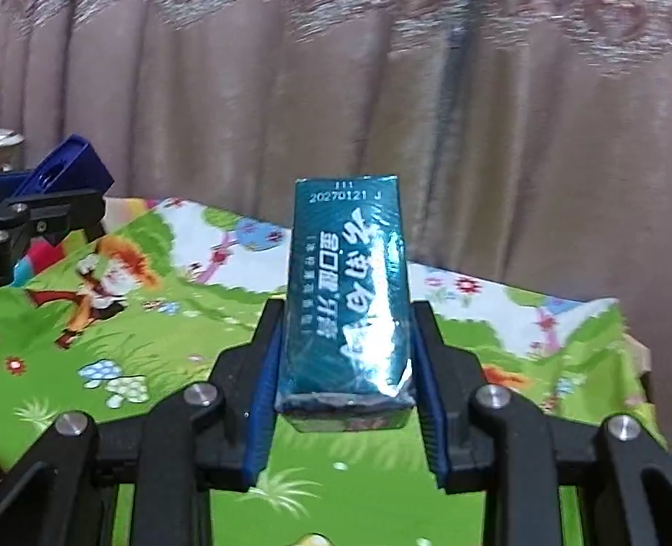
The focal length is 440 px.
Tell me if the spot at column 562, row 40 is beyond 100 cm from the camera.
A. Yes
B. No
B
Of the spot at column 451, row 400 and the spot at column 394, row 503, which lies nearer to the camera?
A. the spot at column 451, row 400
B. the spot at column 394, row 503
A
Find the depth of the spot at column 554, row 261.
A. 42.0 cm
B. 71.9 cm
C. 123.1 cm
B
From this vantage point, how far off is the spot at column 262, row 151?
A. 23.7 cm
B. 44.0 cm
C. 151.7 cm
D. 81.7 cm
D
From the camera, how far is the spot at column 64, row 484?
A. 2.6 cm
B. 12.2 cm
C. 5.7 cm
C
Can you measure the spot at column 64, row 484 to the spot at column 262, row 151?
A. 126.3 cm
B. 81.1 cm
B
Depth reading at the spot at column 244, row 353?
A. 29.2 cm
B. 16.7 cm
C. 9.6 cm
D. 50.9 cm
C
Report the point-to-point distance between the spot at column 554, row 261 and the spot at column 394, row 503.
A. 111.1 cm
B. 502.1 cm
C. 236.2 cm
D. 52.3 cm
D
